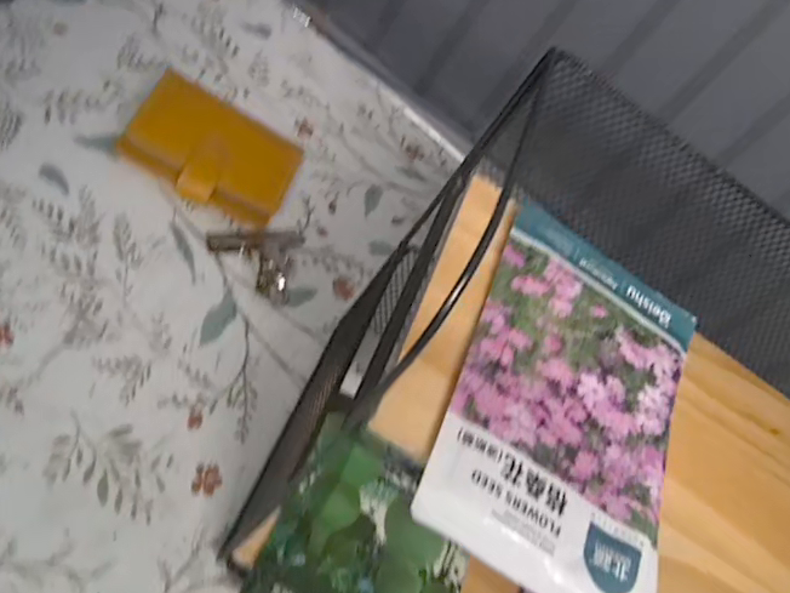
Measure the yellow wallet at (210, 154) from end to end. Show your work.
True size ≈ 10.5 cm
Edge pixels: (139, 110), (283, 199)
Apparent size = √((283 − 139)² + (199 − 110)²) = 169 px
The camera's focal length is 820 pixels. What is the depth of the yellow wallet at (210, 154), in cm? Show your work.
Distance = focal length × true size / apparent size = 820 × 10.5 / 169 = 50.9 cm
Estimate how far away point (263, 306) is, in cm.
51.5
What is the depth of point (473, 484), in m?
0.319
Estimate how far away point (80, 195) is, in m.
0.491
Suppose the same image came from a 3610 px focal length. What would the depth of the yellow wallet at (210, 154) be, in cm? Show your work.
Distance = focal length × true size / apparent size = 3610 × 10.5 / 169 = 224.3 cm
